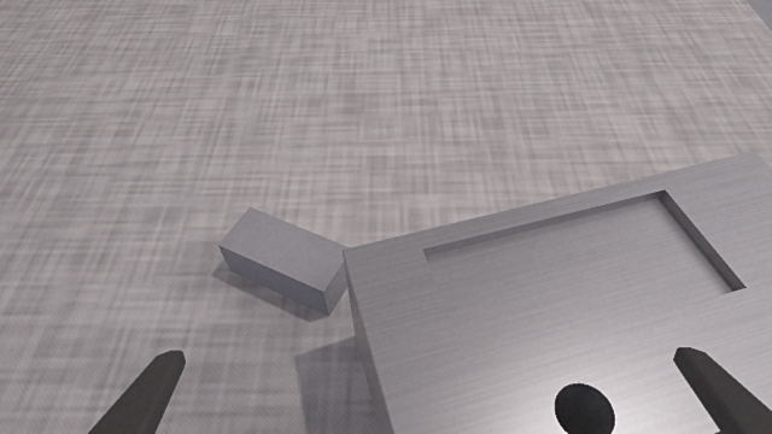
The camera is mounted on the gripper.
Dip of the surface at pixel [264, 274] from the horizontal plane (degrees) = 90
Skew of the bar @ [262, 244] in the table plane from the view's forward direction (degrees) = 62
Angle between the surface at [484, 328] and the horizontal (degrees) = 0
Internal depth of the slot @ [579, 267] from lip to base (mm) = 5
